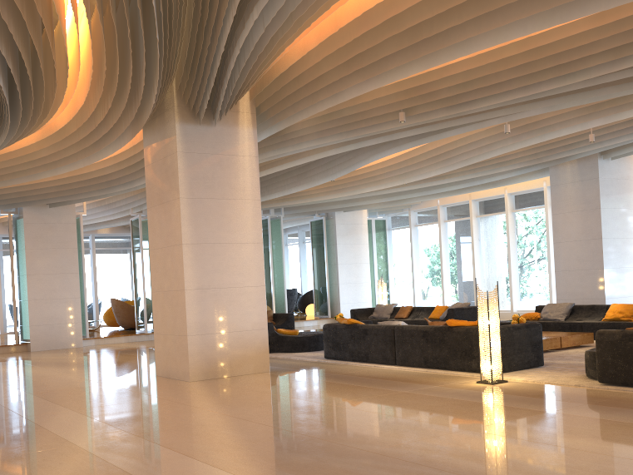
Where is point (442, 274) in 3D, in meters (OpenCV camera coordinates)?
(3.88, 1.13, 22.66)

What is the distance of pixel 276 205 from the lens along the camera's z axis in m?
20.7

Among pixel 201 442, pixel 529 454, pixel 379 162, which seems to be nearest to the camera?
pixel 529 454

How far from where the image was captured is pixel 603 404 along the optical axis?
6454 millimetres

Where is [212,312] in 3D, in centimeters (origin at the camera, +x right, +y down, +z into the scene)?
(-144, 104, 1021)

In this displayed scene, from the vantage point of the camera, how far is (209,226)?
10.3 metres

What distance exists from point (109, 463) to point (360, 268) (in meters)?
18.5

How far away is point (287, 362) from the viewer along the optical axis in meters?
11.9

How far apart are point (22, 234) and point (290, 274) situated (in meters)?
13.9

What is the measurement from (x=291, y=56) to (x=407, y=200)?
1266 cm

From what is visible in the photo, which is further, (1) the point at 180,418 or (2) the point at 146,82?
(2) the point at 146,82

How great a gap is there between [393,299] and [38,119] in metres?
15.7

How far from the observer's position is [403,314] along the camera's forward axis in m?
17.5

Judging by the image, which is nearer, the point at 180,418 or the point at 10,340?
the point at 180,418

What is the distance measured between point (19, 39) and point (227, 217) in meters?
3.81

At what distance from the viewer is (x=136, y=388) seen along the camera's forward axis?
31.5ft

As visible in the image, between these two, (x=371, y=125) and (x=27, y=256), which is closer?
(x=371, y=125)

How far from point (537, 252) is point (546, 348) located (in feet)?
30.7

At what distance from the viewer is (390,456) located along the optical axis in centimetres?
498

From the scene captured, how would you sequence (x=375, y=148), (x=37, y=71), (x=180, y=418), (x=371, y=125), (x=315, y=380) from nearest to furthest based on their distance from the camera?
(x=180, y=418) < (x=315, y=380) < (x=37, y=71) < (x=371, y=125) < (x=375, y=148)

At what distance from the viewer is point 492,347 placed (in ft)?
26.8

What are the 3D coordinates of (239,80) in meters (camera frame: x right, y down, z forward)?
(-0.93, -1.90, 9.16)

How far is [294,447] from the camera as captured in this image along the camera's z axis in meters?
5.45
